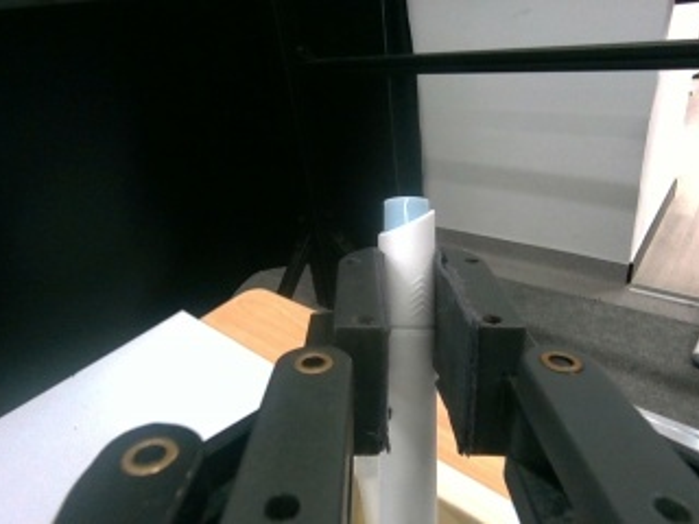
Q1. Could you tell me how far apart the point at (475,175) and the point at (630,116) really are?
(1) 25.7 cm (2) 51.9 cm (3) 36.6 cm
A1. (2) 51.9 cm

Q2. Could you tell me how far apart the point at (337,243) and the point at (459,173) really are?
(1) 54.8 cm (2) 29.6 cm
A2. (1) 54.8 cm

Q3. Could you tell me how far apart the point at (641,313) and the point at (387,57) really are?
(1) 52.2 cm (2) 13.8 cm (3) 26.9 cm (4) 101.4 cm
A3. (4) 101.4 cm

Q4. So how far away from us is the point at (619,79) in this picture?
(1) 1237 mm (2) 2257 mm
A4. (1) 1237 mm

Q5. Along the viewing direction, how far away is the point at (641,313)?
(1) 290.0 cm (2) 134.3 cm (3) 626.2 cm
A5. (2) 134.3 cm

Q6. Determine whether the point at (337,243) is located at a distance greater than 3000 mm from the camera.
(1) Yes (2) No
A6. (2) No

